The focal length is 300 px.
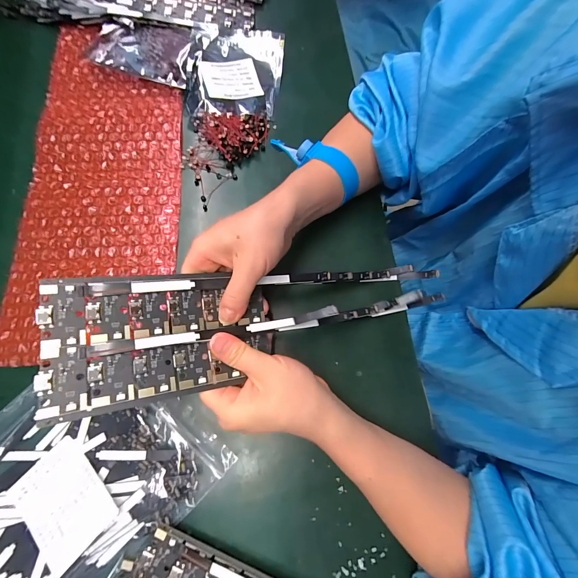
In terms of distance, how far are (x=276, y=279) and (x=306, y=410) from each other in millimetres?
96

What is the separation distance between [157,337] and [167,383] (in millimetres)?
29

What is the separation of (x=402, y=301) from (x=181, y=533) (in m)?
0.246

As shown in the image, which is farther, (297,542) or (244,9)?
(244,9)

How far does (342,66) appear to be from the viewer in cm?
34.6

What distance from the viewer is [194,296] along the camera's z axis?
0.205 meters

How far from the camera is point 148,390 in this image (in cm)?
17.4

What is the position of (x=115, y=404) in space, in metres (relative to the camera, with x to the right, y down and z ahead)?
(-0.096, 0.064, 0.164)

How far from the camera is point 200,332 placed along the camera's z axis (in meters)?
0.200

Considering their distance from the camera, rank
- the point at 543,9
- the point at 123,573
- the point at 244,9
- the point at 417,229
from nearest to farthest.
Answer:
the point at 543,9 < the point at 123,573 < the point at 417,229 < the point at 244,9

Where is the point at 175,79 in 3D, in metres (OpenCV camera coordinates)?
(-0.119, -0.220, 0.310)

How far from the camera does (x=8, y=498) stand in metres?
0.211

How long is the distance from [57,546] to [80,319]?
0.519 feet

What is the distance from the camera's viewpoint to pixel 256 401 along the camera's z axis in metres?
0.181

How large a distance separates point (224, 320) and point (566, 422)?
0.209 meters

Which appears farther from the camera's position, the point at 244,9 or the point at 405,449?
the point at 244,9

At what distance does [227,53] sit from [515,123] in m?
0.300

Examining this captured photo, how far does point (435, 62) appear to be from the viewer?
0.617 feet

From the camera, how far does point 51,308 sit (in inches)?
6.56

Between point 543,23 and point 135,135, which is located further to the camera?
point 135,135

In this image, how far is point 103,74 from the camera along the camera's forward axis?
32.0 centimetres

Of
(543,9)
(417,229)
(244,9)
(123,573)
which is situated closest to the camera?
(543,9)

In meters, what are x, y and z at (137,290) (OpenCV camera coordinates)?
(-0.096, 0.001, 0.186)
